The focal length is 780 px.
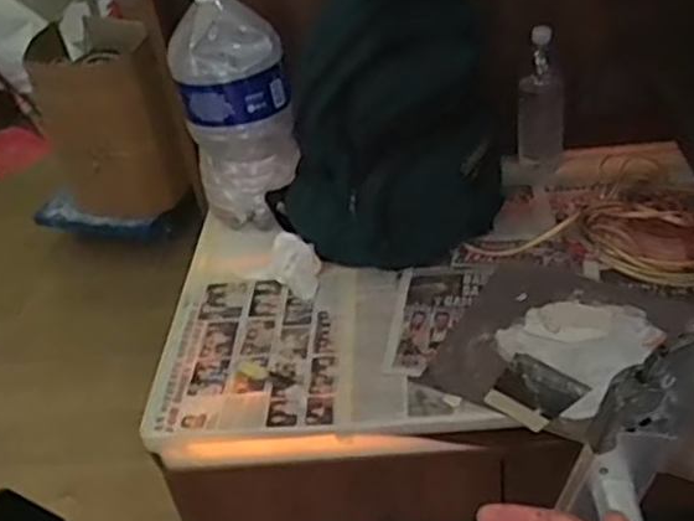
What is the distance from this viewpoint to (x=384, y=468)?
1036 millimetres

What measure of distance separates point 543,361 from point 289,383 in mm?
336

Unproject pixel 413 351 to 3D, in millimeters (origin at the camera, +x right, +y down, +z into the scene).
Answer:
(90, 124, 1058)

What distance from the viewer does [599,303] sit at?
1.095 metres

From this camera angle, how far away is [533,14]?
3.948ft

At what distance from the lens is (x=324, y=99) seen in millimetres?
1159

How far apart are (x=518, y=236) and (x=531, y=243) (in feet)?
0.078

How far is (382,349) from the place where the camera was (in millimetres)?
1073

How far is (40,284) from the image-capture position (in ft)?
8.249

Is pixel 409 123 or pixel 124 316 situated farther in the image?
pixel 124 316

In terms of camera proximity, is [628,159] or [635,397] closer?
[635,397]

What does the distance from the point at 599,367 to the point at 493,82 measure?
513 millimetres

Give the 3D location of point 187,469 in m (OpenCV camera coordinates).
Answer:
(-0.208, 0.274, 1.030)

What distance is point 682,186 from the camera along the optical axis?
1234 millimetres

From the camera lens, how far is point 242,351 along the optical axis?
1.093 metres

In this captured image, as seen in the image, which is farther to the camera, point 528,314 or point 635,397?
point 528,314

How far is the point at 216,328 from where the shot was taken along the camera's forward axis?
114.0cm

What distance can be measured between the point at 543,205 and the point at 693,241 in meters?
0.253

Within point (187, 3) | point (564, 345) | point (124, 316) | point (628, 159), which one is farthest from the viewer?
point (124, 316)

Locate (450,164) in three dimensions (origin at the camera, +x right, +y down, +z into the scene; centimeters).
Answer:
(16.4, -15.2, 123.9)

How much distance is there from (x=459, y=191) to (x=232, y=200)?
1.219 ft

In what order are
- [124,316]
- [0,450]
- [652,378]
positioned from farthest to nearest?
[124,316] → [0,450] → [652,378]

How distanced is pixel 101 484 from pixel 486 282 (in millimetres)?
1258
